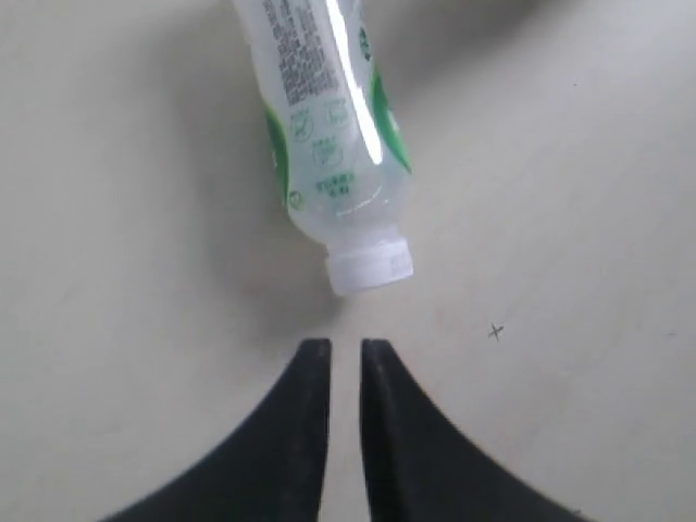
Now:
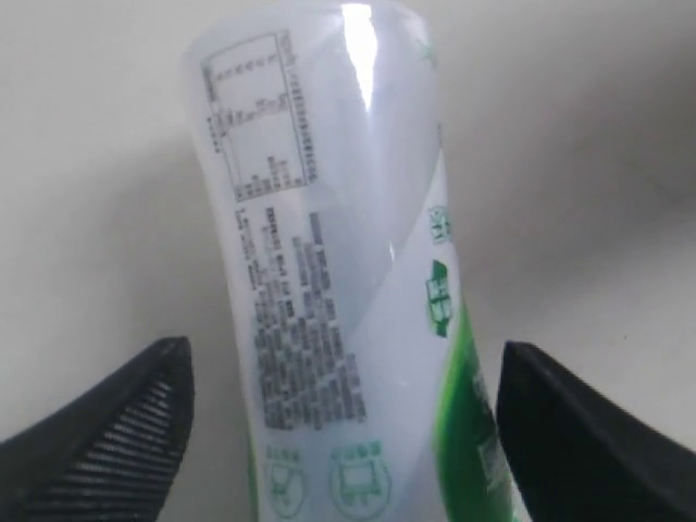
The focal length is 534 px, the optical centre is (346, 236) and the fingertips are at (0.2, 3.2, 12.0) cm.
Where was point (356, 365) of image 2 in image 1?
[332, 64]
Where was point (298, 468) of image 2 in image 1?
[308, 115]
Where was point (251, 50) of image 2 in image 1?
out of view
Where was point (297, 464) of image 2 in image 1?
[308, 114]
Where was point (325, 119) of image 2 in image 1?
out of view
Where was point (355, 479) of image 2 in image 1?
[336, 112]
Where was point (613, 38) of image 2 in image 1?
out of view
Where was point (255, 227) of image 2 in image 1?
[276, 6]
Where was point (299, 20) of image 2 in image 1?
out of view
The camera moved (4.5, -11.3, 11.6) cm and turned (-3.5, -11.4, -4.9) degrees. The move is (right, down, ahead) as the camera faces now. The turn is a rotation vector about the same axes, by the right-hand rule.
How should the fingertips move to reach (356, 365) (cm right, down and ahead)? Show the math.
Same point in image 1: (332, 64)
Lens distortion: small
Corrected for the turn = (332, 64) rotated by (3.5, 11.4, 4.9) degrees = (457, 28)
Parallax in y = 28 - 365 = -337 px
Pixels from centre = 28 - 236 = -208 px
Depth = (focal length × move down - pixels from centre × move ahead) / parallax = (534 × (-11.3) - (-208) × 11.6) / (-337) = (-6034.2 - (-2412.8)) / (-337) = -3621.4 / (-337) = 10.7 cm
Right of the camera = (x - centre x) × depth / focal length = (356 - 346) × 10.7 / 534 = 0.2 cm
Down from the camera = (y - centre y) × depth / focal length = (365 - 236) × 10.7 / 534 = 2.6 cm
Offset = (right, down, depth) - fingertips = (0.2, 2.6, 10.7) - (0.2, 3.2, 12.0) = (0.0, -0.6, -1.3) cm
Would the fingertips close on that exact spot? maybe
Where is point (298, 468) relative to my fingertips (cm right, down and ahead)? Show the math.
Same point in image 1: (308, 115)
Lens distortion: small
Corrected for the turn = (308, 115) rotated by (3.5, 11.4, 4.9) degrees = (427, 81)
Parallax in y = 81 - 468 = -387 px
Pixels from centre = 81 - 236 = -155 px
Depth = (focal length × move down - pixels from centre × move ahead) / parallax = (534 × (-11.3) - (-155) × 11.6) / (-387) = (-6034.2 - (-1798)) / (-387) = -4236.2 / (-387) = 10.9 cm
Right of the camera = (x - centre x) × depth / focal length = (298 - 346) × 10.9 / 534 = -1.0 cm
Down from the camera = (y - centre y) × depth / focal length = (468 - 236) × 10.9 / 534 = 4.7 cm
Offset = (right, down, depth) - fingertips = (-1.0, 4.7, 10.9) - (0.2, 3.2, 12.0) = (-1.2, 1.5, -1.1) cm
Would the fingertips close on that exact spot? maybe
